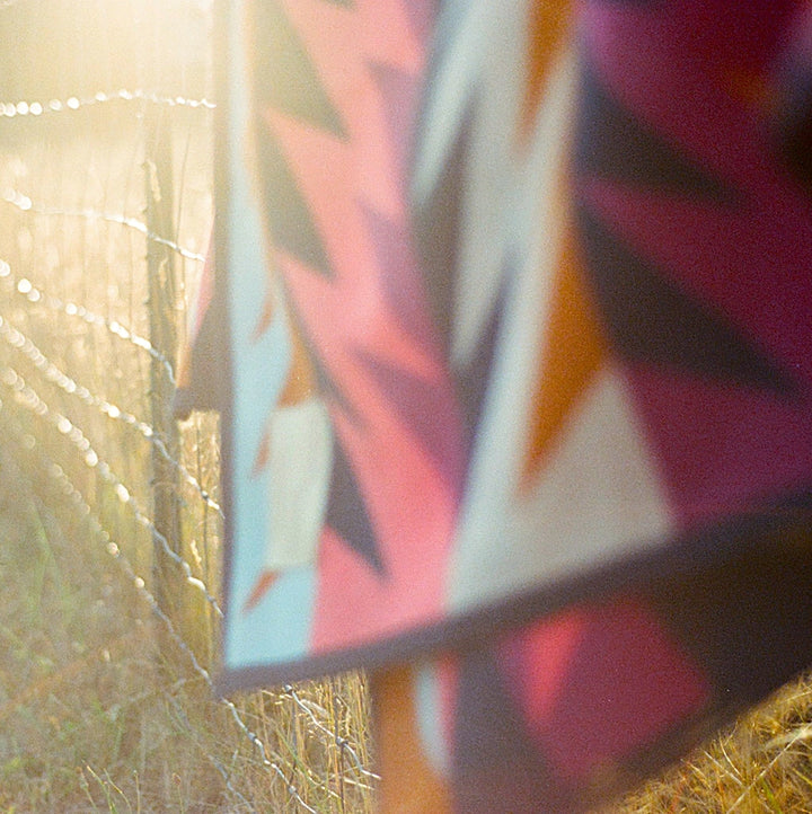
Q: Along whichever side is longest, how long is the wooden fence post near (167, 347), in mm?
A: 1200
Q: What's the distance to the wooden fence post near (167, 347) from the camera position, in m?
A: 4.101
